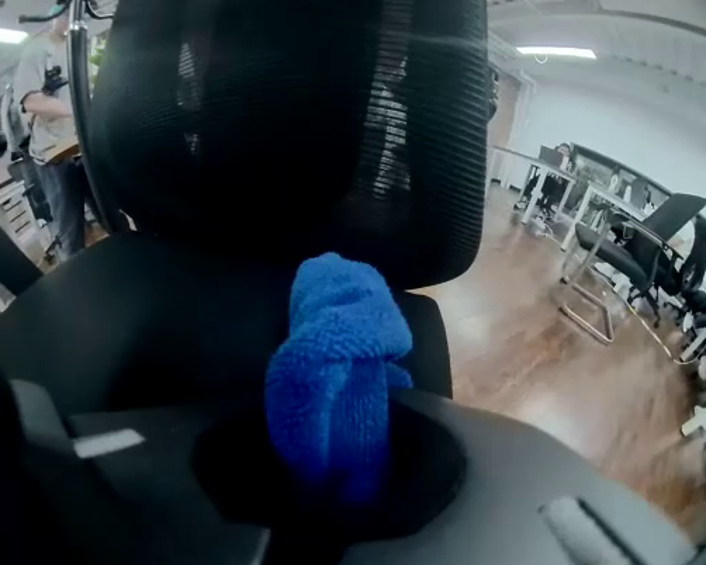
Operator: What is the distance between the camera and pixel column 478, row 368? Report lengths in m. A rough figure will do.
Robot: 0.75 metres.
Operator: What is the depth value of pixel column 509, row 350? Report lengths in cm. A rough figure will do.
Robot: 81 centimetres.
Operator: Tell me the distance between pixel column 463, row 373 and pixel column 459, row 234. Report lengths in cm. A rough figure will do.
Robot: 78 centimetres.
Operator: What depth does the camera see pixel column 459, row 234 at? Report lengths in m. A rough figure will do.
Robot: 0.15 metres.
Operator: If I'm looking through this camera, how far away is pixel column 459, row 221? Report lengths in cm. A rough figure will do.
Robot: 14 centimetres.
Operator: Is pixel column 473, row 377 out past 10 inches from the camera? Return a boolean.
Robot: True
